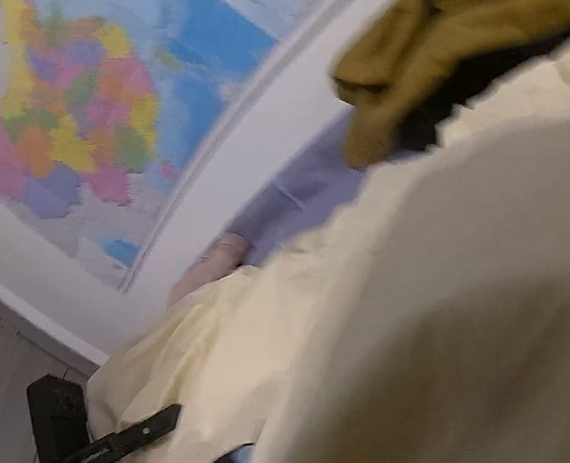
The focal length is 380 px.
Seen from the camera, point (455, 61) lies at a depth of 0.18 m.
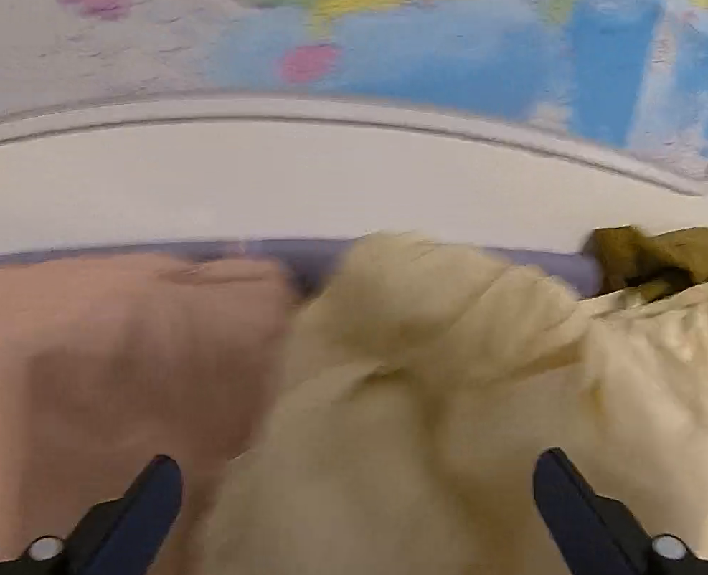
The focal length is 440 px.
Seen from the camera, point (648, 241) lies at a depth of 0.33 m.
